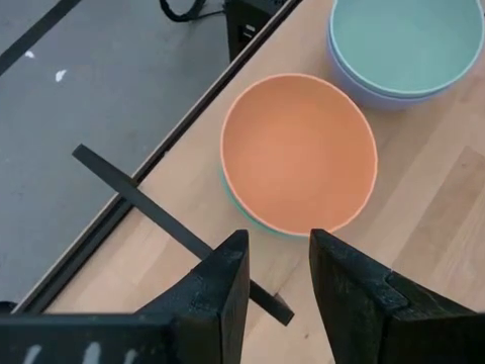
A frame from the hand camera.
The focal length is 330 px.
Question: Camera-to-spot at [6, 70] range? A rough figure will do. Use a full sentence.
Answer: The spot at [6, 70] lies at roughly 138 cm from the camera.

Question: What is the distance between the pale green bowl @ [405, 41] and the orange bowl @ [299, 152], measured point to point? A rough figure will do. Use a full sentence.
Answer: The distance separating the pale green bowl @ [405, 41] and the orange bowl @ [299, 152] is roughly 18 cm.

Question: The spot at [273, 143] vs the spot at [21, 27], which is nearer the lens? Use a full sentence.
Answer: Comparing the spot at [273, 143] with the spot at [21, 27], the nearer to the camera is the spot at [273, 143].

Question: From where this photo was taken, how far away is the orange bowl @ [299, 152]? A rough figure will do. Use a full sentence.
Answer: The photo places the orange bowl @ [299, 152] at a depth of 35 cm.

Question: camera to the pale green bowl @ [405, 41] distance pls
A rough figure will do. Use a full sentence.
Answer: By my estimate, the pale green bowl @ [405, 41] is 37 cm from the camera.

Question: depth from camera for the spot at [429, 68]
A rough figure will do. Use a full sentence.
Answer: The photo places the spot at [429, 68] at a depth of 35 cm.

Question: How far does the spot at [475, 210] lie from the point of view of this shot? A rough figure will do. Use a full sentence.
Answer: The distance from the camera to the spot at [475, 210] is 41 cm.

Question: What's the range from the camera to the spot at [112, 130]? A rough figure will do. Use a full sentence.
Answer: Relative to the camera, the spot at [112, 130] sits at a depth of 131 cm.

